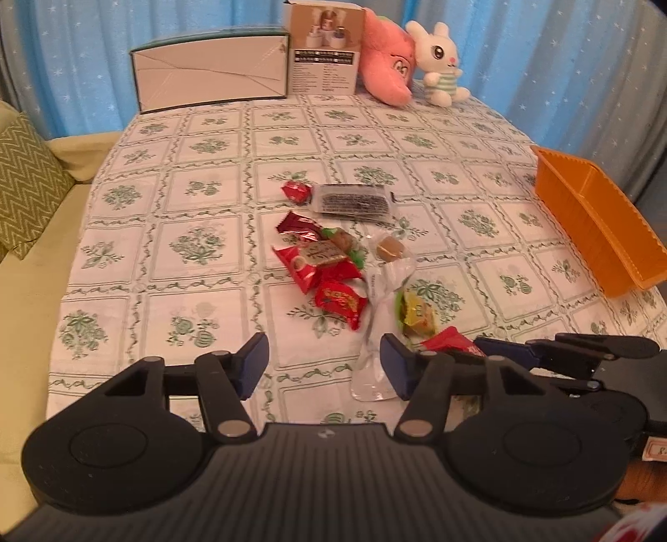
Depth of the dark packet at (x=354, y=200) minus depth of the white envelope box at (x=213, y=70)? About -12.8 cm
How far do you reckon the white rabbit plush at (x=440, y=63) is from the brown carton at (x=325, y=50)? About 22.8 cm
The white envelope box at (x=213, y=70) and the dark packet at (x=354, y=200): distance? About 36.6 cm
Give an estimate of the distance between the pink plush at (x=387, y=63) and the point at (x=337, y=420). About 59.1 cm
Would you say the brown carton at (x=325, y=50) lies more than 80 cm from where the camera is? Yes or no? No
